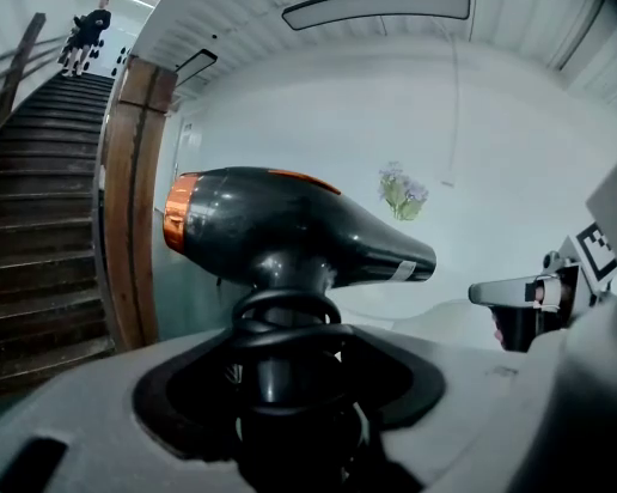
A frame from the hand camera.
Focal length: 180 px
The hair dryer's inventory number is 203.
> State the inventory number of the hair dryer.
The hair dryer's inventory number is 203.
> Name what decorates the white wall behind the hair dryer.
There are purple flowers with green stems on the wall.
> Which one is closer to the lens, point (136, 304) or point (122, 193), in this image? Answer in a sentence.
Of point (136, 304) and point (122, 193), the lower depth value goes to point (122, 193).
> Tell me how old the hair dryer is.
I can't tell the hair dryer's age from the photo.
> Please tell me whether point (176, 137) or point (251, 146) is farther from the camera. Answer in a sentence.
Of point (176, 137) and point (251, 146), the more remote from the camera is point (176, 137).
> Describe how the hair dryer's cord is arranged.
Wrapped around the handle
> Which of the two, point (191, 306) or the dryer at (291, 225), is further from the camera? Answer in a sentence.
Between point (191, 306) and the dryer at (291, 225), the more distant from the lens is point (191, 306).
